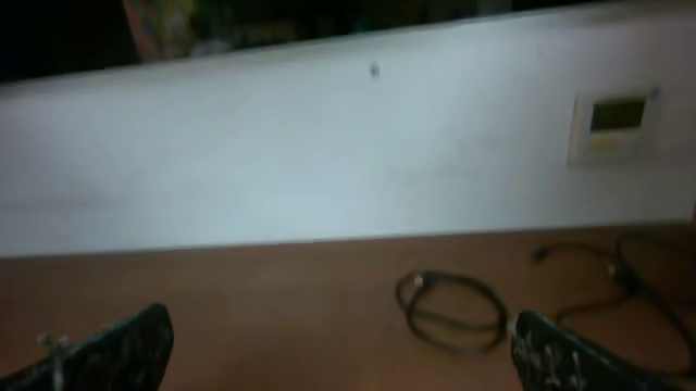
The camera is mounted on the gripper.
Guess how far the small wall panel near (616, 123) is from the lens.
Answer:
~61.3 centimetres
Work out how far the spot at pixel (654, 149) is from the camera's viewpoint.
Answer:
~62.8 centimetres
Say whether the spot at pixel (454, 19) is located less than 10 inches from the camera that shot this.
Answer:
nope
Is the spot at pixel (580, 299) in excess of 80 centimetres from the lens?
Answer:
nope
